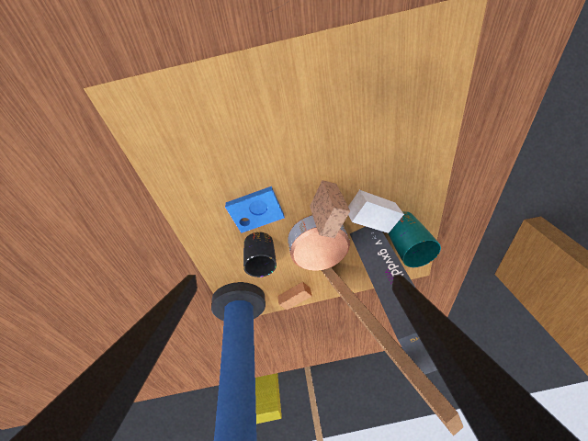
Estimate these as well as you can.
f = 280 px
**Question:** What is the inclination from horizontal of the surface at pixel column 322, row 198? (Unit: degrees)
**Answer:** 90

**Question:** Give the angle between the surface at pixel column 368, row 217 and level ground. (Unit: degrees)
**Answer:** 0

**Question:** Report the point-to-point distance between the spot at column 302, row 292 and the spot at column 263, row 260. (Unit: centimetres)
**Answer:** 10.4

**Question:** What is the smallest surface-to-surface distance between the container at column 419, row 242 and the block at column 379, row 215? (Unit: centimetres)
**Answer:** 0.8

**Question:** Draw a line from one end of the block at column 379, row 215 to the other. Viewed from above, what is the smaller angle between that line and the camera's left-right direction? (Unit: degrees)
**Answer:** 25

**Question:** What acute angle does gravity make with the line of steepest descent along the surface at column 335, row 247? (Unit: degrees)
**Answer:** 90

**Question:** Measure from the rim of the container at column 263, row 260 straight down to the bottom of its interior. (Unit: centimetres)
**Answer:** 4.1

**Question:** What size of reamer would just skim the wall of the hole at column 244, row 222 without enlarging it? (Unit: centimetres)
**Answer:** 1.4

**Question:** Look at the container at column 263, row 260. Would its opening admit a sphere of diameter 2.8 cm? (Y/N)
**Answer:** Y.

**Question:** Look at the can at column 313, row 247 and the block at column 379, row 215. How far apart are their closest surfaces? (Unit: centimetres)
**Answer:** 1.6

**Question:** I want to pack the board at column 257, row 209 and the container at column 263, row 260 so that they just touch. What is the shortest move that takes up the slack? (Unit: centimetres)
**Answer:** 1.4

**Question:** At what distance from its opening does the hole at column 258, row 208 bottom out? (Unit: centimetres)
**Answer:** 0.3

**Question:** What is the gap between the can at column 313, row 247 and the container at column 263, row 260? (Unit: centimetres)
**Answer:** 2.1

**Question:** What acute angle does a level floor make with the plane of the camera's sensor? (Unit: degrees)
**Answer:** 40

